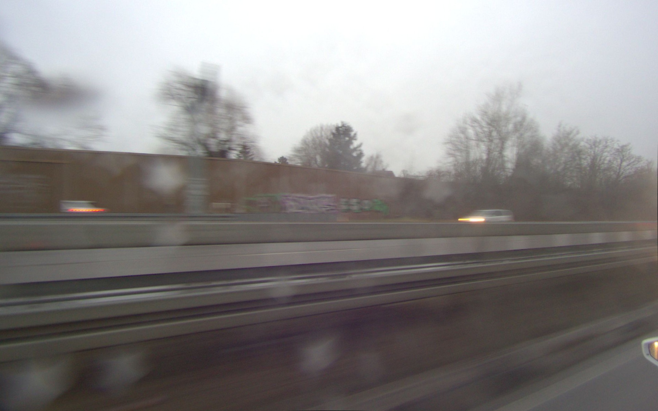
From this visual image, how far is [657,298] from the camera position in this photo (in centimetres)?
554

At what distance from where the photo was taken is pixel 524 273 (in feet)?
15.6

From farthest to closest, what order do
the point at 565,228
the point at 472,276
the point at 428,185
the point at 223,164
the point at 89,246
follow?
the point at 428,185 → the point at 223,164 → the point at 565,228 → the point at 472,276 → the point at 89,246

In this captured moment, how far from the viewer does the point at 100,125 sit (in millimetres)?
33123

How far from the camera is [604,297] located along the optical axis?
5.51 metres

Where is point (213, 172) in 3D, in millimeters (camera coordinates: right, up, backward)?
(-9522, 2739, -27297)

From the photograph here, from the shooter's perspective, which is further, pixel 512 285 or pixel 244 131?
pixel 244 131

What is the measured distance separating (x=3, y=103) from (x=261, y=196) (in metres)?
23.4

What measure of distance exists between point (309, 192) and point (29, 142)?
25.2m

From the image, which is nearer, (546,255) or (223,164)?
(546,255)

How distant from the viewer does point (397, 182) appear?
38991mm

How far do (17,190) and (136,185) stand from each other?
11.6 metres

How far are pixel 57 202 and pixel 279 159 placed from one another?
65.6 ft

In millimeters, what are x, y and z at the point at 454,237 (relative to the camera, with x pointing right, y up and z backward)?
(1635, -382, -4497)

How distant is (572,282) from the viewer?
6398 millimetres

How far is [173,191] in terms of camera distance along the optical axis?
2661 cm

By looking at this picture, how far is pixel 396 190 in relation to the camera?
128 feet

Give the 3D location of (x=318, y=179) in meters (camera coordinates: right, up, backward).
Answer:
(-1.24, 2.66, -32.55)

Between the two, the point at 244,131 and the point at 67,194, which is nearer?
the point at 67,194

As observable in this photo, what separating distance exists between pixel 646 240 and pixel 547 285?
15.5 feet

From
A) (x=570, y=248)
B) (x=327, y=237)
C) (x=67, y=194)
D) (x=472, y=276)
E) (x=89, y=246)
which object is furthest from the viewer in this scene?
(x=67, y=194)

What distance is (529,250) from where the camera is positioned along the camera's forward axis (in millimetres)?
6243

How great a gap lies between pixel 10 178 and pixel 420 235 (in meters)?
18.2
